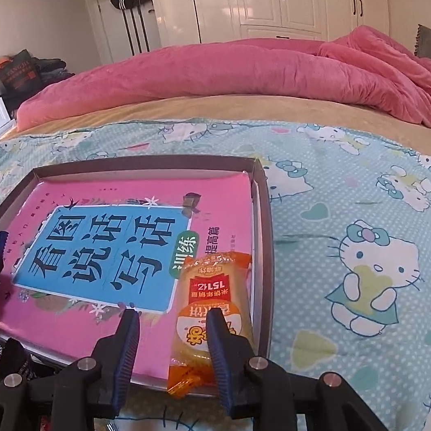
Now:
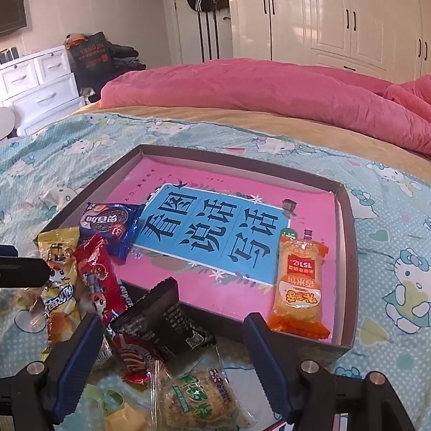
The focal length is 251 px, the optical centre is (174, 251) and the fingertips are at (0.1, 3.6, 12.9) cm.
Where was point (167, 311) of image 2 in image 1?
[20, 370]
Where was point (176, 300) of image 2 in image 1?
[25, 357]
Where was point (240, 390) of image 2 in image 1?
out of view
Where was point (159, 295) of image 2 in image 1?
[11, 354]
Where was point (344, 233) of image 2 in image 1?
[261, 220]
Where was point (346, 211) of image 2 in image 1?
[262, 192]
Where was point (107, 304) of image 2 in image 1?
out of view
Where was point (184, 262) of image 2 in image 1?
[65, 299]
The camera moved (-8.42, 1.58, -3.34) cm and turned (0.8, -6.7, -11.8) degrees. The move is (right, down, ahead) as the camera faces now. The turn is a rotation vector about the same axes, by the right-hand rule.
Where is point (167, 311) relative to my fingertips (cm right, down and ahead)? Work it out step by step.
Same point in image 1: (20, 370)
Lens distortion: too large to triangulate
Depth by eye ≈ 15.3 cm
Right of the camera = (x - centre x) × depth / focal length = (167 - 174) × 15.3 / 251 = -0.4 cm
Down from the camera = (y - centre y) × depth / focal length = (311 - 251) × 15.3 / 251 = 3.7 cm
Offset = (right, down, depth) - fingertips = (-0.4, 3.7, 15.3) - (0.1, 3.6, 12.9) = (-0.5, 0.1, 2.4) cm
Would the fingertips close on that exact spot? no
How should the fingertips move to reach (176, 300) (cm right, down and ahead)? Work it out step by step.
Same point in image 1: (25, 357)
Lens distortion: too large to triangulate
Depth by eye ≈ 15.5 cm
Right of the camera = (x - centre x) × depth / focal length = (176 - 174) × 15.5 / 251 = 0.1 cm
Down from the camera = (y - centre y) × depth / focal length = (300 - 251) × 15.5 / 251 = 3.0 cm
Offset = (right, down, depth) - fingertips = (0.1, 3.0, 15.5) - (0.1, 3.6, 12.9) = (0.0, -0.6, 2.6) cm
Would the fingertips close on that exact spot? no
